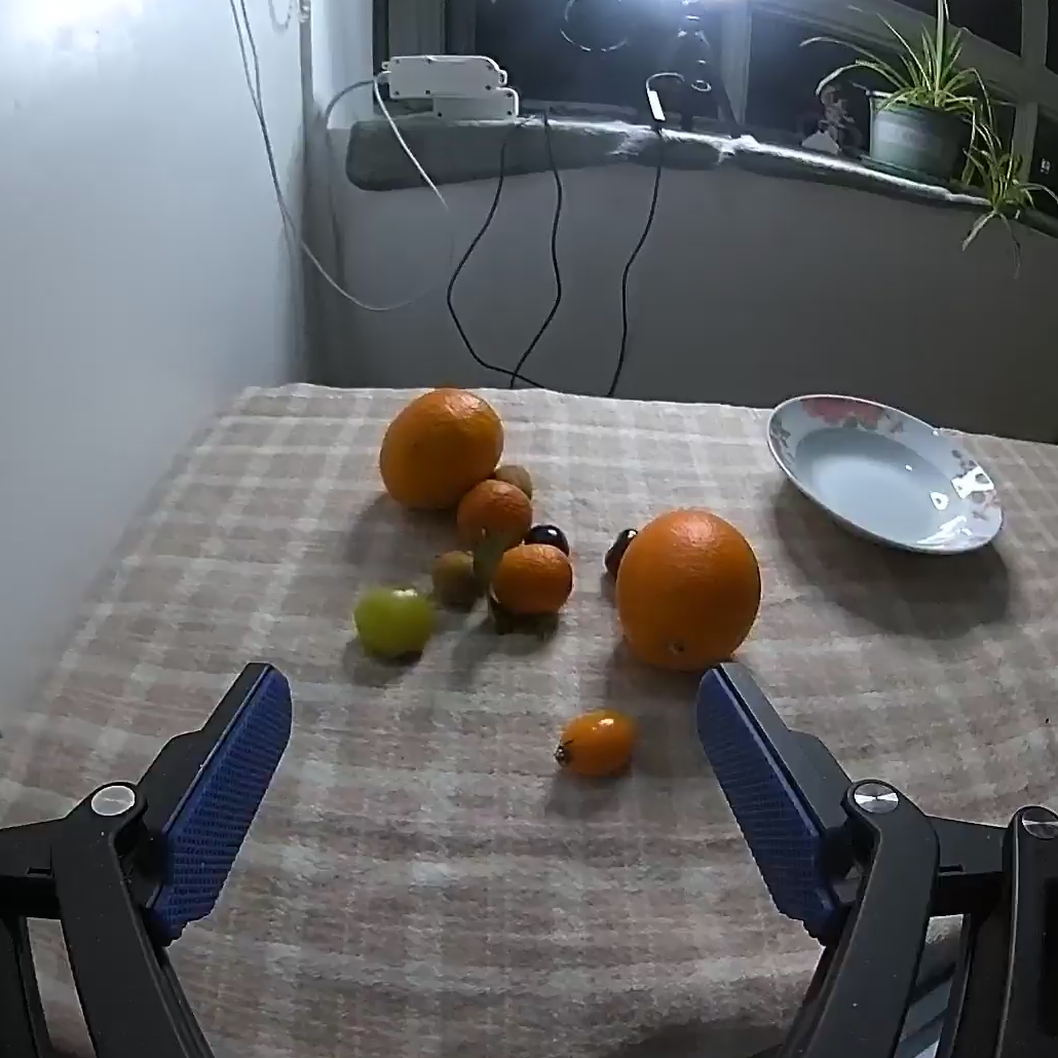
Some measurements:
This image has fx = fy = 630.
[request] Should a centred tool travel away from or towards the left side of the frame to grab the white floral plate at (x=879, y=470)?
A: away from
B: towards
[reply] A
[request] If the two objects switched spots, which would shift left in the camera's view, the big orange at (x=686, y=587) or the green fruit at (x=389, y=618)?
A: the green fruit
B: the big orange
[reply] B
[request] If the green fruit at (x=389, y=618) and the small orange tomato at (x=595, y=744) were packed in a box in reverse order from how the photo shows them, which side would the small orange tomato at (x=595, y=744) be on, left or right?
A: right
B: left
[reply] B
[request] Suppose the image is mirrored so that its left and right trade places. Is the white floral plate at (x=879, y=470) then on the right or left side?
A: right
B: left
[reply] B
